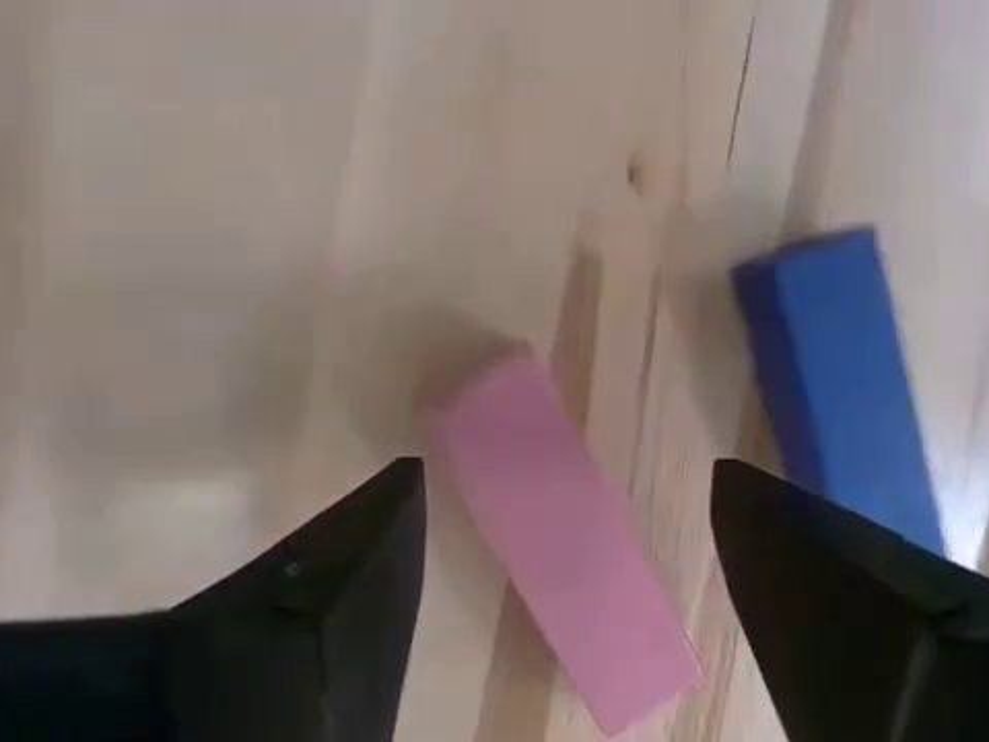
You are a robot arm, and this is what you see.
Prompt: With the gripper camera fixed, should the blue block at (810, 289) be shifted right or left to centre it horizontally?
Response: Left

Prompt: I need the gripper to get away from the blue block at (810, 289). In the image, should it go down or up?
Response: Down

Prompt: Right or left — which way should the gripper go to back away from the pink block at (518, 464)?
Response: Right

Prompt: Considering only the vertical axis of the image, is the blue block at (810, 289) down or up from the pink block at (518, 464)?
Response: Up

